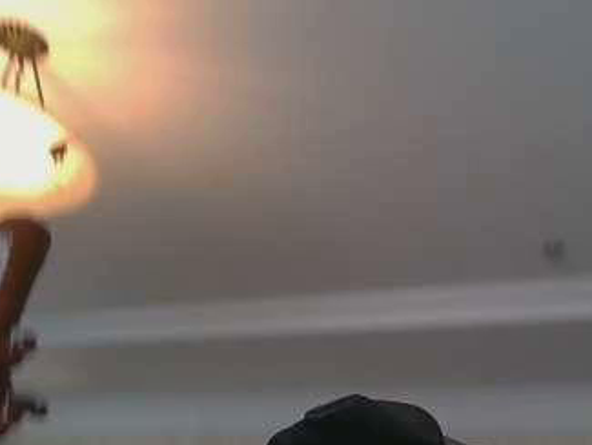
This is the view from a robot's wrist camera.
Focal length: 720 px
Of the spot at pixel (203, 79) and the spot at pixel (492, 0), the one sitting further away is the spot at pixel (203, 79).
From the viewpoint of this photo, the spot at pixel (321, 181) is 2.48 m away.
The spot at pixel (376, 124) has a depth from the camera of 2.17 m.
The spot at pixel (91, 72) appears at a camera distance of 2.17 m.
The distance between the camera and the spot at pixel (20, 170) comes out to 1.83 m.
